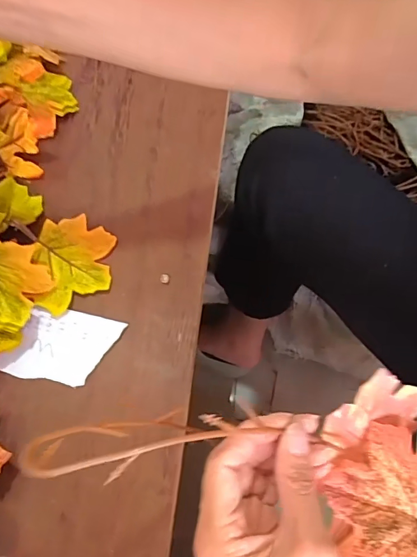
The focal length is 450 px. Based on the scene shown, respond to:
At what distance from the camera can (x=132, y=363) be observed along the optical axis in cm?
37.0

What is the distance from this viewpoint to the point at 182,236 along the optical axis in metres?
0.430

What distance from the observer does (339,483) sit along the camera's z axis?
0.801 feet

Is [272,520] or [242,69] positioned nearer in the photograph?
[272,520]

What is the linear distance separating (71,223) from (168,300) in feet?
0.402

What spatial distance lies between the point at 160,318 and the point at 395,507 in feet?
0.766

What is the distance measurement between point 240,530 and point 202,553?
0.021m

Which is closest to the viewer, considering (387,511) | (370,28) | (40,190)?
(387,511)

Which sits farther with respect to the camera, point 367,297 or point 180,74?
point 367,297

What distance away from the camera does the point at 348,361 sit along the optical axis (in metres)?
0.697

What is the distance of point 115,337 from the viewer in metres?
0.382

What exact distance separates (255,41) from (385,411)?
25.1 centimetres

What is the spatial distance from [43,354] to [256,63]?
27.7 centimetres

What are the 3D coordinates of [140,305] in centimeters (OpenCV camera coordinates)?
(-6.0, 2.6, 39.9)

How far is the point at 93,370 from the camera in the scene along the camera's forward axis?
36.8cm

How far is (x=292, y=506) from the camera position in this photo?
0.199m

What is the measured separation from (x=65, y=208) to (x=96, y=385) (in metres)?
0.185

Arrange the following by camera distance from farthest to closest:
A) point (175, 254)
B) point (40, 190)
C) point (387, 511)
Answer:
point (40, 190)
point (175, 254)
point (387, 511)

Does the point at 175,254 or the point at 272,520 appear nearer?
the point at 272,520

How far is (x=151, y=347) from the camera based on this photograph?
0.377 m

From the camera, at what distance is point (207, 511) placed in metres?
0.207

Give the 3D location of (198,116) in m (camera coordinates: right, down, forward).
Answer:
(-0.011, -0.171, 0.511)

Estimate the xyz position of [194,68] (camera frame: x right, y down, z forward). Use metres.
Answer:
(-0.009, -0.141, 0.329)
